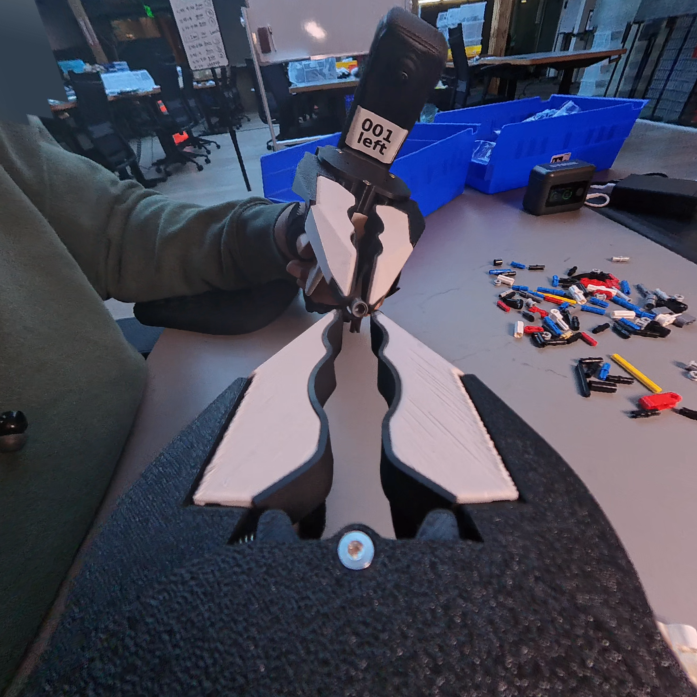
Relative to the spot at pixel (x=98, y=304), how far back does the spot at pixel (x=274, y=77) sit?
~2176 millimeters
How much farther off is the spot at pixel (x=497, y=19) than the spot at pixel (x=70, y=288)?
~3788 millimeters
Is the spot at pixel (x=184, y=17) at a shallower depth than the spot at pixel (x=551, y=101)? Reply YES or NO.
NO
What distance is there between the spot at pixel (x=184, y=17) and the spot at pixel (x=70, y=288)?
~2435 millimeters
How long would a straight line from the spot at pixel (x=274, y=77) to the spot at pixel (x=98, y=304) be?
~2998 millimeters
